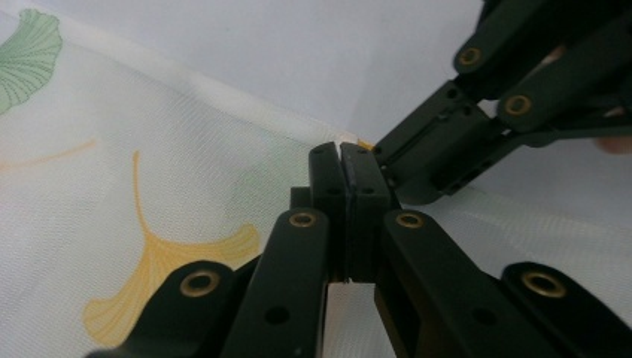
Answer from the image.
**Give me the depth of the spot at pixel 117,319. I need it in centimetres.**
9.6 cm

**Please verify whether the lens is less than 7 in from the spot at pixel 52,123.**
yes

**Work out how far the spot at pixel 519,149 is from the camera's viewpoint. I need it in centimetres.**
12.9 cm

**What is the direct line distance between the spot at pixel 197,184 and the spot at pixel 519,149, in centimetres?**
12.5 cm

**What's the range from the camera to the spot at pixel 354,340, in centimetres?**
9.9 cm

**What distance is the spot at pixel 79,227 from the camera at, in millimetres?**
106 mm

